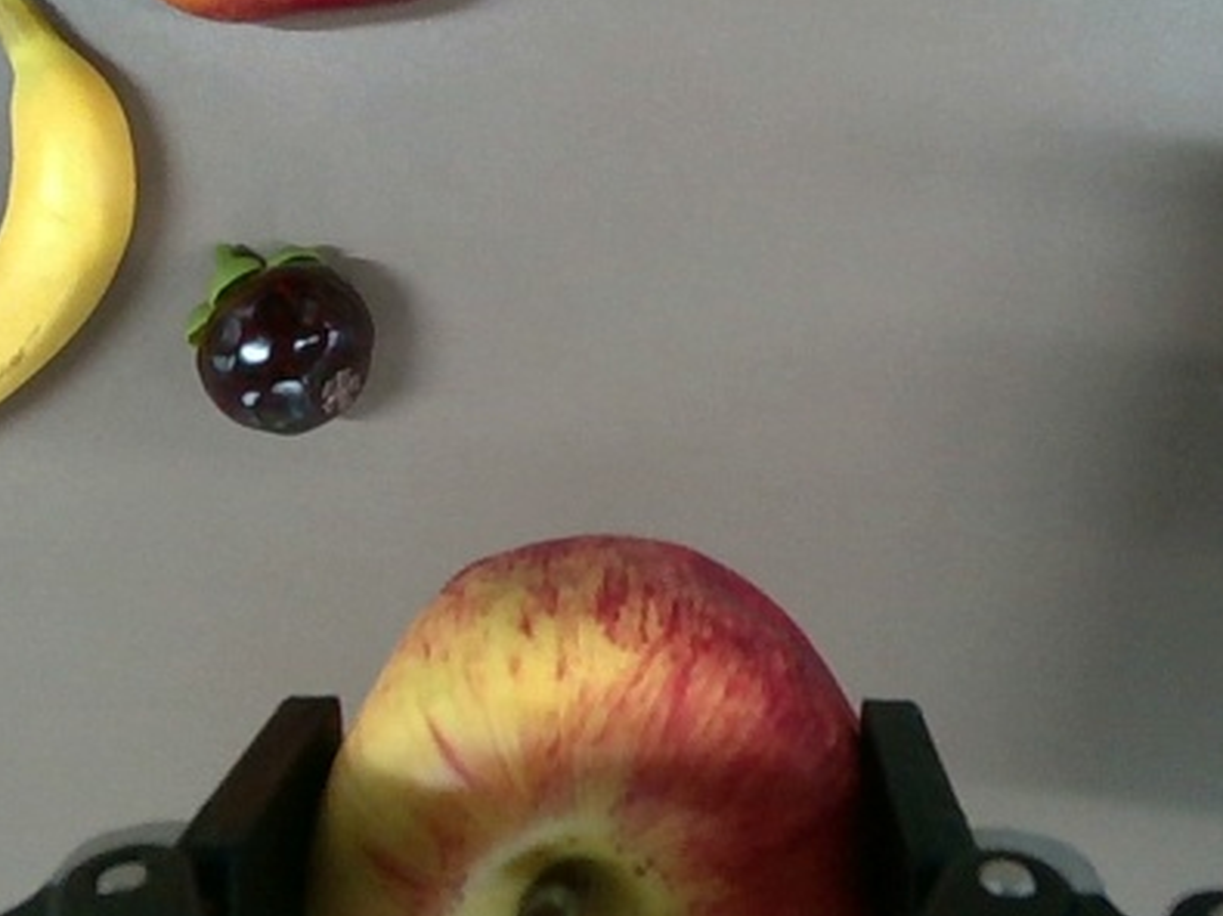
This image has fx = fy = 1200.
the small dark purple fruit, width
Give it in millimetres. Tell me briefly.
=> I'd estimate 60 millimetres.
